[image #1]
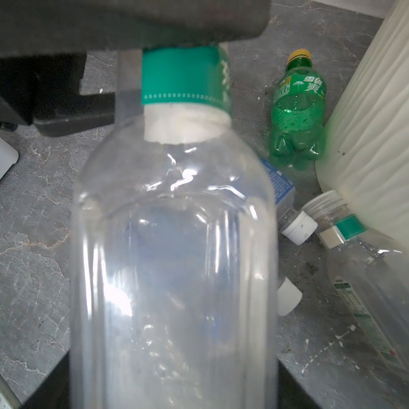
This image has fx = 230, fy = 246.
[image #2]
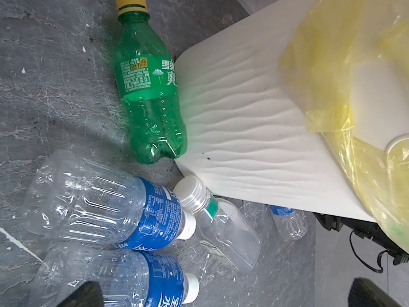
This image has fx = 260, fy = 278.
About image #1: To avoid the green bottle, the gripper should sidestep left.
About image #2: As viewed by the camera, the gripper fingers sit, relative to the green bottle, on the right.
